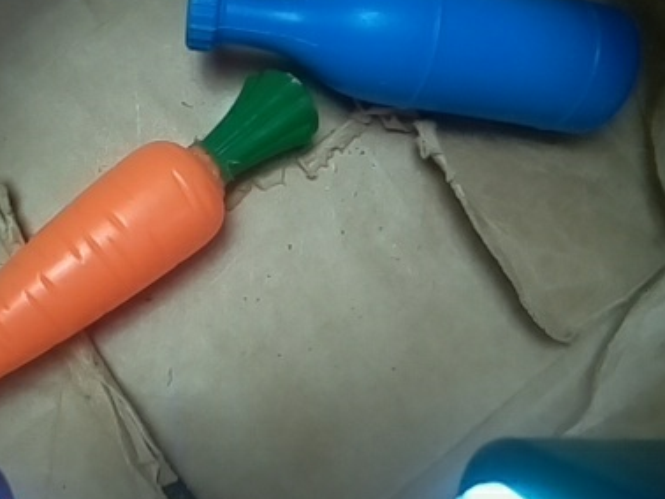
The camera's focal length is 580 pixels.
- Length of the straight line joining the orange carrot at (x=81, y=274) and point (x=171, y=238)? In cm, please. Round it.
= 2
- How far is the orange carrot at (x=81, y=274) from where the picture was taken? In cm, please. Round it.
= 12
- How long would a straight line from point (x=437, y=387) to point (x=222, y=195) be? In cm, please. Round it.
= 8
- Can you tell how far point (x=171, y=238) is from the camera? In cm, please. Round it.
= 13
